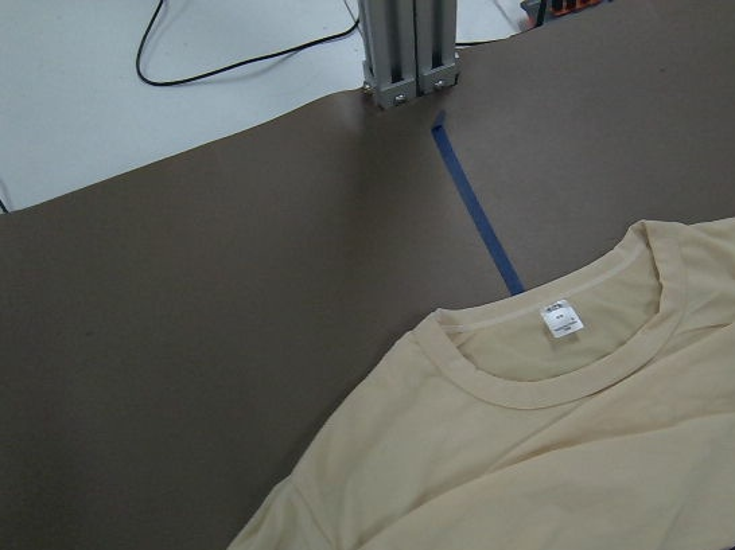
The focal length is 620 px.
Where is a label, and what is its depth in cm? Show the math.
Pixel: (560, 316)
Opposite edges: (547, 326), (576, 311)
Span in the image = √((576 − 547)² + (326 − 311)²) = 33 px
Real span ≈ 2.2 cm
Depth = focal length × real span ÷ span in the image = 620 × 2.2 ÷ 33 = 41.3 cm
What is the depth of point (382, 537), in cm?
36.8
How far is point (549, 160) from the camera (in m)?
0.459
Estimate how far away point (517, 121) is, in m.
0.472
